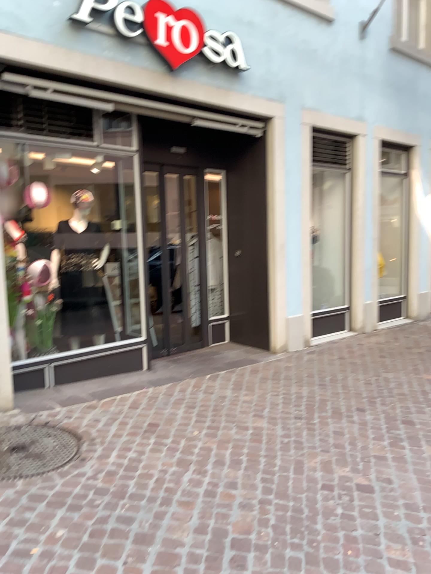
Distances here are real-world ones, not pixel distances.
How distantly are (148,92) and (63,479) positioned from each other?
3.17m

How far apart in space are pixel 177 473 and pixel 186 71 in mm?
3471

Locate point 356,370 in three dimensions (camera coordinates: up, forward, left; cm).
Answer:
(-85, 480, -141)

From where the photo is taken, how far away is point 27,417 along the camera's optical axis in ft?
10.9

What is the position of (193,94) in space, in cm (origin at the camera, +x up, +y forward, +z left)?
(178, 444, 22)

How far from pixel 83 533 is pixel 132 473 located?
1.80ft

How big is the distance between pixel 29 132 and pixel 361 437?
3.44 metres

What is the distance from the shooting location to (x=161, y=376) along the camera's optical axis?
4.39 metres

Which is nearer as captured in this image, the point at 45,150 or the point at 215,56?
the point at 45,150

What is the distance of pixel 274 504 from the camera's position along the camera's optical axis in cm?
243

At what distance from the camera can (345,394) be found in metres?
4.10

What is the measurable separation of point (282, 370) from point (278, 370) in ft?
0.15

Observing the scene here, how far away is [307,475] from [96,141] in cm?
332

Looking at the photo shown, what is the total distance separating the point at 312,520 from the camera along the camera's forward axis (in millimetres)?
2326

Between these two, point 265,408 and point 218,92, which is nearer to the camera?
point 265,408

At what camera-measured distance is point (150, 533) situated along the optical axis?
215 centimetres

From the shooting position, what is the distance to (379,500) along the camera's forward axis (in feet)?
8.34

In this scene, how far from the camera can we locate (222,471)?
273cm

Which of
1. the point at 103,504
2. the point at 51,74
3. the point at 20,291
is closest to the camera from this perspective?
the point at 103,504

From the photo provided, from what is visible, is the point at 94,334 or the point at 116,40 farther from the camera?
the point at 94,334

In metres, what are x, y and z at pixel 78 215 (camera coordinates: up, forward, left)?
(0.68, 4.63, 1.33)

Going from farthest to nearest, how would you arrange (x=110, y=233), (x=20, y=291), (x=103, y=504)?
1. (x=110, y=233)
2. (x=20, y=291)
3. (x=103, y=504)

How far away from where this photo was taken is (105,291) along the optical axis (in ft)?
15.6
